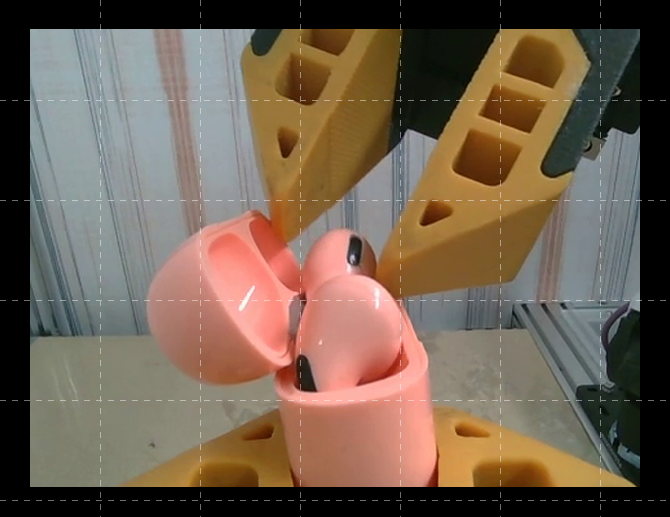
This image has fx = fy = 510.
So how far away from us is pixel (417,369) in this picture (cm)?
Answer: About 6.6 centimeters
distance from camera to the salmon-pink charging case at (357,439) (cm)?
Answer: About 6.1 centimeters
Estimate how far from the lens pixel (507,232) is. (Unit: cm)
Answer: About 9.4 centimeters
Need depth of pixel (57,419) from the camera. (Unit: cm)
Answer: About 58.0 centimeters
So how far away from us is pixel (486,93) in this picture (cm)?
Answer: About 9.5 centimeters
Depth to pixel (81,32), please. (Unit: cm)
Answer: About 65.8 centimeters
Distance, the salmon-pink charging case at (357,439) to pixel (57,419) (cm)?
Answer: About 62.7 centimeters
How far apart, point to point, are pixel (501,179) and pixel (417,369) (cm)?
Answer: About 5.0 centimeters
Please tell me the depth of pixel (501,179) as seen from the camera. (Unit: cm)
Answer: About 9.8 centimeters
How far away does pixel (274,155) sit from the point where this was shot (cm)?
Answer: About 10.3 centimeters
